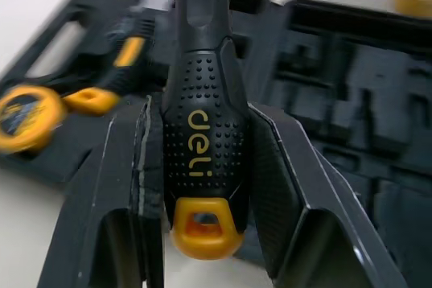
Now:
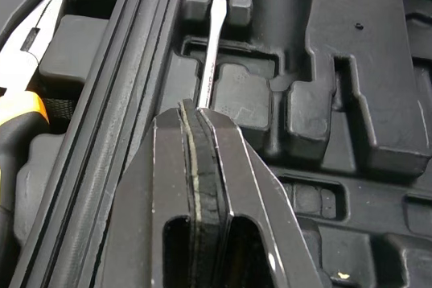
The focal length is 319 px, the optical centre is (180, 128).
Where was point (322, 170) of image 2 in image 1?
[348, 146]
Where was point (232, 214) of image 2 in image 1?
moved
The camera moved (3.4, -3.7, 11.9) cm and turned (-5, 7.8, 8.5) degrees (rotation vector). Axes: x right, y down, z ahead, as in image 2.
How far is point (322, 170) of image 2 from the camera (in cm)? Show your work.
In image 1: (348, 146)
Lens distortion: small
Without the rotation = (348, 146) rotated by (5, -7.8, -8.5) degrees = (295, 97)
Shift in y = 97 - 170 = -73 px
Pixels from centre = 97 - 128 = -31 px
Depth = (focal length * move down - pixels from centre * move ahead) / shift = (319 * (-3.7) - (-31) * 11.9) / (-73) = (-1180.3 - (-368.9)) / (-73) = -811.4 / (-73) = 11.1 cm
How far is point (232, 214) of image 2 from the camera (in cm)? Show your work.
In image 1: it moved, so can't triangulate
Estimated depth ~ 5.6 cm
